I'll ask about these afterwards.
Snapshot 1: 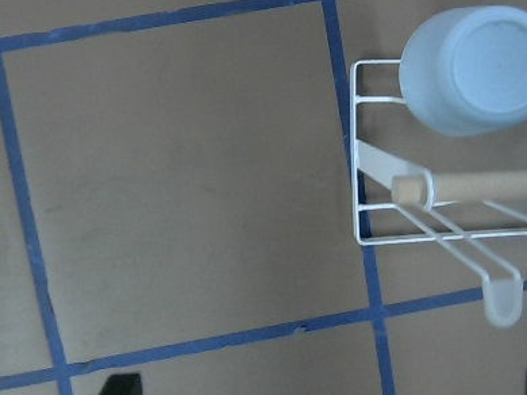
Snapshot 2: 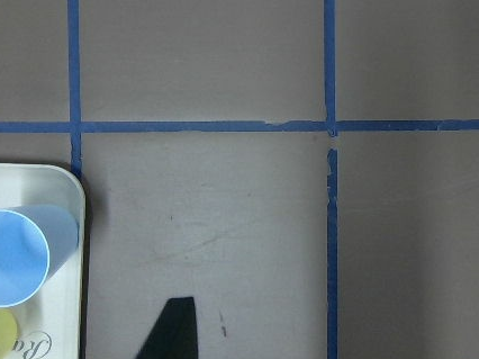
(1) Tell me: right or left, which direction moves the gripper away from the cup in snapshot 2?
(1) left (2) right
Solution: 2
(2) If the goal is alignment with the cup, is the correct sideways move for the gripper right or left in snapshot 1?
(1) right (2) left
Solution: 1
